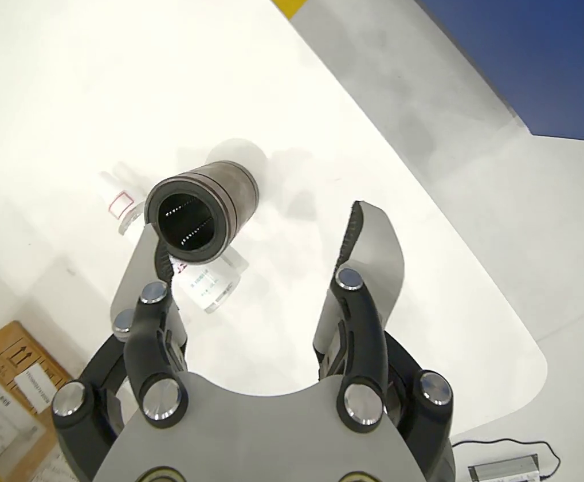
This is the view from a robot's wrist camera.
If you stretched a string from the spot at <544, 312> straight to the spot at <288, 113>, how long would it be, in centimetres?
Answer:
Approximately 126 centimetres.
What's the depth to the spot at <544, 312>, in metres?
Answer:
It's roughly 0.99 metres from the lens.
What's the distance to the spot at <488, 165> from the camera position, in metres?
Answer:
It's 0.83 metres away.
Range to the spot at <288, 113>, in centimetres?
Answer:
The spot at <288, 113> sits about 18 centimetres away.
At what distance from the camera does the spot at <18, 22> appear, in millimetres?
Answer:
174 millimetres or so.
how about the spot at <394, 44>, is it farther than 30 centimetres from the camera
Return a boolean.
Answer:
True
